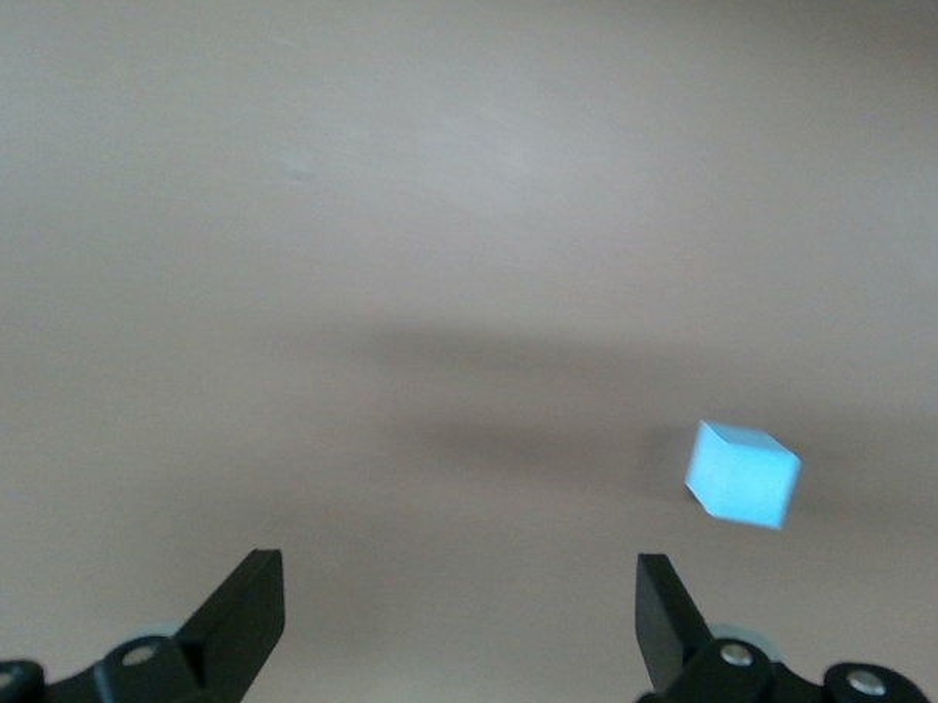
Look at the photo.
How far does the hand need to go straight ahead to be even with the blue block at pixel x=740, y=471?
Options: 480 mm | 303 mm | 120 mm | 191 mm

303 mm

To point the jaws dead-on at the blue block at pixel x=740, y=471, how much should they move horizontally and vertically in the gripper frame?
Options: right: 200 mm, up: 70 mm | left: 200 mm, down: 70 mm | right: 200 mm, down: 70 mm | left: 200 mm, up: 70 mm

right: 200 mm, down: 70 mm

